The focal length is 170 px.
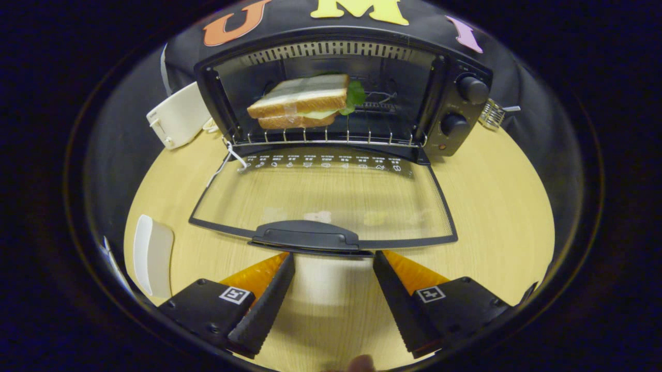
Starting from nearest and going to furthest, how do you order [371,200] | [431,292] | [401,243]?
[431,292] < [401,243] < [371,200]

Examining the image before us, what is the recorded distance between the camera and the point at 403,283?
0.09 metres

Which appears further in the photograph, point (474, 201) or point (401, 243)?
point (474, 201)

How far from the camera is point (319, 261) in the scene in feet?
0.50

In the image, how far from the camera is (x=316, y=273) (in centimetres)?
14.4

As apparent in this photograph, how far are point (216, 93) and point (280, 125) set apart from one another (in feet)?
0.38

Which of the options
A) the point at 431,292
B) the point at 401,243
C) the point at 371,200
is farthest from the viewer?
the point at 371,200

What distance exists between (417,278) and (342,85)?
0.23 m

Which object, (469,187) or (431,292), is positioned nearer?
(431,292)

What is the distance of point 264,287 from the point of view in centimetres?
8.4

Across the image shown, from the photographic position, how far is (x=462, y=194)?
196 mm

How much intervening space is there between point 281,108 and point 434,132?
183 mm

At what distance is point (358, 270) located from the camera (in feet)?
0.48

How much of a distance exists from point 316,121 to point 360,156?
0.09 metres

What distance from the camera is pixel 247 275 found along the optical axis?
9.4 centimetres

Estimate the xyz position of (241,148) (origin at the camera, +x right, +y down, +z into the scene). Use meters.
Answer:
(-0.142, -0.070, 0.215)

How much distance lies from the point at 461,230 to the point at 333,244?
6.61 inches

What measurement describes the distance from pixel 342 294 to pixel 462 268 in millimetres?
145

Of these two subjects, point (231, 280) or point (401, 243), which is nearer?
point (231, 280)

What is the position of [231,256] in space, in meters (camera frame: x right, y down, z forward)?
(-0.120, 0.089, 0.148)

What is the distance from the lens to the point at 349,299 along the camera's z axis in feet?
0.41

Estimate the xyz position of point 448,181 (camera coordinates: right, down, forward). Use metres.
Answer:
(0.171, -0.012, 0.212)

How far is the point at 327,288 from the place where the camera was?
134mm
